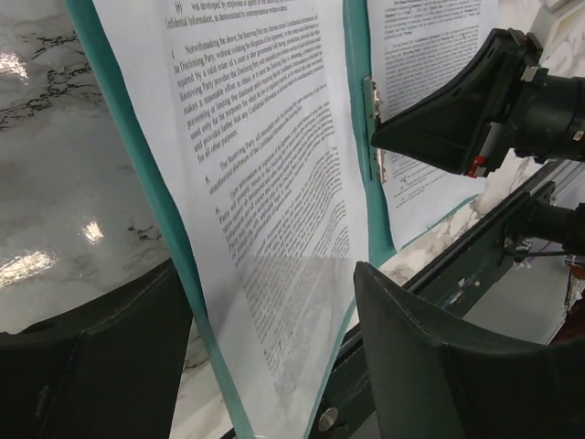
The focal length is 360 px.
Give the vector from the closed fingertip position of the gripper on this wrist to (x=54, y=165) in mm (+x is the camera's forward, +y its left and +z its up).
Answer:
(45, 125, 51)

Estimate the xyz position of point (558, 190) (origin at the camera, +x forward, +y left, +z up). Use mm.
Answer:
(718, -536, 67)

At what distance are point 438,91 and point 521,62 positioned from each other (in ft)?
0.208

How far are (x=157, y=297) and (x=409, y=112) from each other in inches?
10.72

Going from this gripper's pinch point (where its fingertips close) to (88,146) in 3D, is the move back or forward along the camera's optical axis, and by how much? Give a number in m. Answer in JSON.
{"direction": "forward", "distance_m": 0.052}

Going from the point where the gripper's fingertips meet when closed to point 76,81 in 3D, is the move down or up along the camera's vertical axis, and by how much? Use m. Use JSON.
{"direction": "up", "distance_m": 0.095}

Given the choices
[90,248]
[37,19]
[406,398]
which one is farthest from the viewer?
[90,248]

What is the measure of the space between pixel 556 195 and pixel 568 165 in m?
0.063

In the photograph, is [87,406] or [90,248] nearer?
[87,406]

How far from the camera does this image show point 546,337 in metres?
0.978

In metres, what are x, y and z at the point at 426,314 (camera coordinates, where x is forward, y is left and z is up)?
(0.089, -0.033, -0.022)

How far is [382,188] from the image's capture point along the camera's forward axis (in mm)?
366

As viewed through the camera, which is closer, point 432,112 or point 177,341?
point 177,341

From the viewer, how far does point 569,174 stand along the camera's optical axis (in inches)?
28.79

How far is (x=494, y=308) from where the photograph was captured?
0.668m

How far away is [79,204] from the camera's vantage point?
206mm

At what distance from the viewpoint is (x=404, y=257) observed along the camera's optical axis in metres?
0.433

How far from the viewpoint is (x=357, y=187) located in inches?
13.08

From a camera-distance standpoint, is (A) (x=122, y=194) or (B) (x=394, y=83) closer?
(A) (x=122, y=194)

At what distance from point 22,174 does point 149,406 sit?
15.9cm

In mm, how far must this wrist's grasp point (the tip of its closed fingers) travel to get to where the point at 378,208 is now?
241

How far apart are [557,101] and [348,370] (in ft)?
1.102

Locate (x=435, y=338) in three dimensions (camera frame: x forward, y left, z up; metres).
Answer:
(0.071, -0.028, -0.023)

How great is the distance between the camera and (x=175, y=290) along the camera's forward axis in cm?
11.0

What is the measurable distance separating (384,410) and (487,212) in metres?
0.528

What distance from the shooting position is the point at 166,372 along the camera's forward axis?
0.101m

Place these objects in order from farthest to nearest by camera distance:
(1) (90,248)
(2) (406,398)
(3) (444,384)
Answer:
(1) (90,248), (2) (406,398), (3) (444,384)
